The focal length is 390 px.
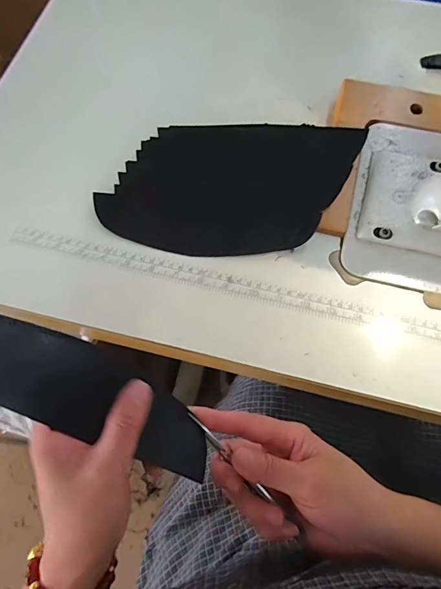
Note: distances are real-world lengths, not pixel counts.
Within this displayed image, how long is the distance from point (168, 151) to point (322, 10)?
0.30 metres

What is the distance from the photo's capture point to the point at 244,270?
384mm

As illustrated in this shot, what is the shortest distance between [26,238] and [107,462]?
0.875ft

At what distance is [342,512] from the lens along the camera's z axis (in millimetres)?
251

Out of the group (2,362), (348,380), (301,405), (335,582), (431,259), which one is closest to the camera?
(335,582)

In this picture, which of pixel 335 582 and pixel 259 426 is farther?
pixel 259 426

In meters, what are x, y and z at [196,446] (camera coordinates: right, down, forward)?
(-0.017, 0.107, 0.274)

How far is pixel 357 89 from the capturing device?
439mm

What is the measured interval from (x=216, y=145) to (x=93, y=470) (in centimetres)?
32.3

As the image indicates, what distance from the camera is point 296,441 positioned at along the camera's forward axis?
11.20 inches

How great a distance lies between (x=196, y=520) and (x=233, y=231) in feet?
1.03

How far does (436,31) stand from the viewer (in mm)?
499

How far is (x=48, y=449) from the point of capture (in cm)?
23.3

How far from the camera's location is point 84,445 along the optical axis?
0.24 meters

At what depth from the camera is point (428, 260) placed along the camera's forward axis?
0.39 meters

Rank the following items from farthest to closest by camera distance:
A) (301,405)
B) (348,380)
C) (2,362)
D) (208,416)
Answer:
(301,405) → (348,380) → (208,416) → (2,362)

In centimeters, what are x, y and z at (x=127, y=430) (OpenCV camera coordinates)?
(-5.7, 8.3, 24.0)

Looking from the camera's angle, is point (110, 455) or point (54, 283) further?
point (54, 283)

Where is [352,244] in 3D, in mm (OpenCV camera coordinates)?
(133, -51, 393)

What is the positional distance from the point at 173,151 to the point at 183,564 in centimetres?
42.1

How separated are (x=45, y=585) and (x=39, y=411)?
0.10 m

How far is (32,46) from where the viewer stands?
0.50m
